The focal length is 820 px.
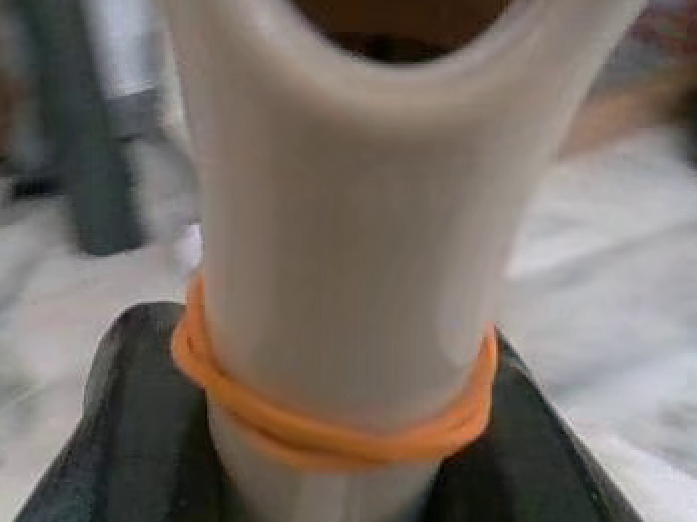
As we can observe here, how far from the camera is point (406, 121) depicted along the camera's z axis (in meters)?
0.075

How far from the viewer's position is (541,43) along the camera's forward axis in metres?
0.077

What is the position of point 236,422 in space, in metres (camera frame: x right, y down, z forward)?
(-0.009, 0.013, 0.064)

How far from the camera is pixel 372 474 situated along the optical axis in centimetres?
6.5

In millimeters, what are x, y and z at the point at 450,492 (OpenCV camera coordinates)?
(9, 20, 73)

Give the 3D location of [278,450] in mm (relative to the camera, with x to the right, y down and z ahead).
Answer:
(-6, 15, 63)

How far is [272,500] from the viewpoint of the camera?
67mm

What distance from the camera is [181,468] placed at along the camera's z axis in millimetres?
64

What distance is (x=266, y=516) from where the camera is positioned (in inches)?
2.71

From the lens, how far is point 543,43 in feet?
0.251

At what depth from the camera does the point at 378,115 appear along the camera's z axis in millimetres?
75

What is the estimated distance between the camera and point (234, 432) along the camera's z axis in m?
0.065
